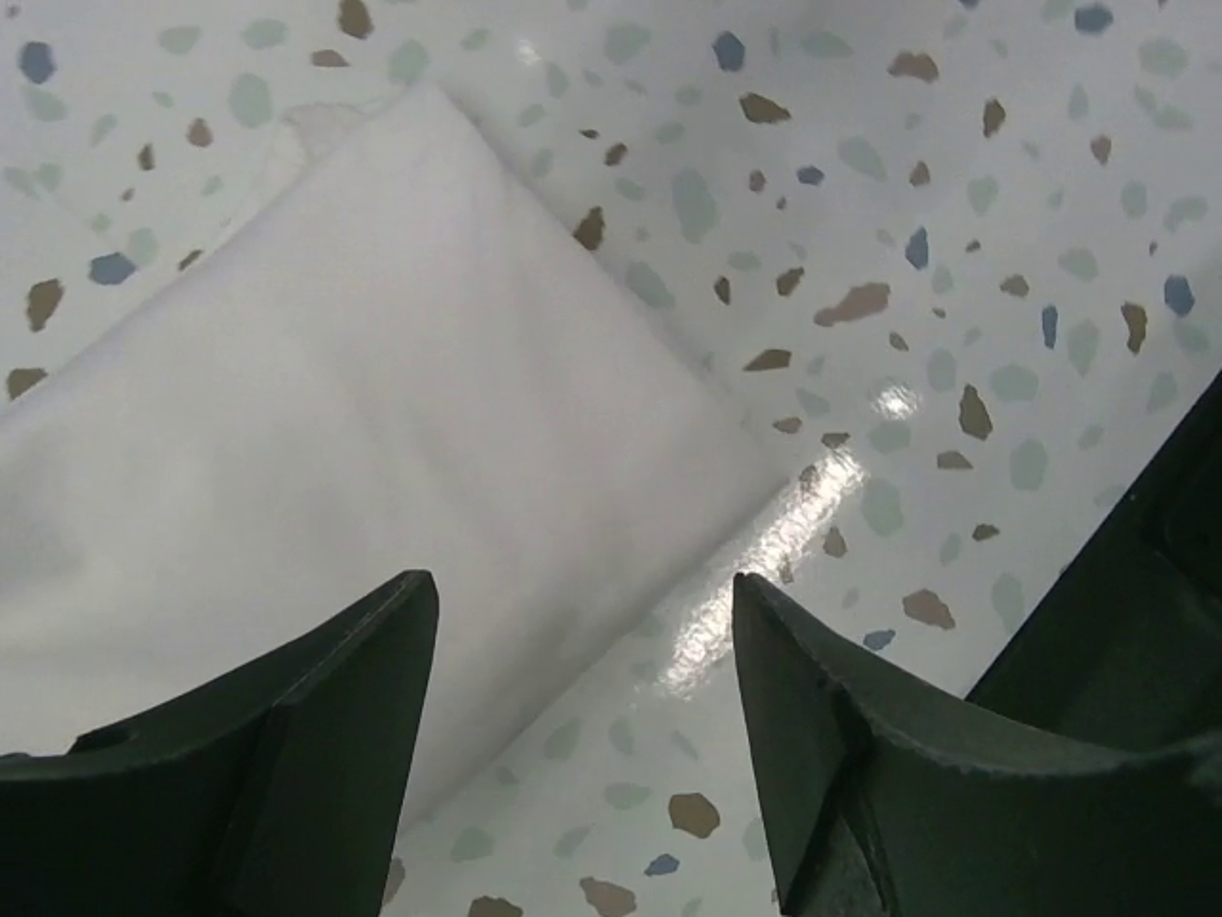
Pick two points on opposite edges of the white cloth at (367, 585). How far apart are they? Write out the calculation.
Real size ≈ 18.9 cm
Edge pixels: (135, 314), (502, 742)
Apparent size = sqrt((502 - 135)^2 + (742 - 314)^2) = 564 px
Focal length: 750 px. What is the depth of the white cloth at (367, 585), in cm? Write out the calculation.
Depth = focal length * real size / apparent size = 750 * 18.9 / 564 = 25.1 cm
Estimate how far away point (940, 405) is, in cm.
27.6
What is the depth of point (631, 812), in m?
0.258
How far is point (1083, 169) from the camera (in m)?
0.286
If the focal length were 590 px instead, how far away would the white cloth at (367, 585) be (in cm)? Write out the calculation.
Depth = focal length * real size / apparent size = 590 * 18.9 / 564 = 19.8 cm
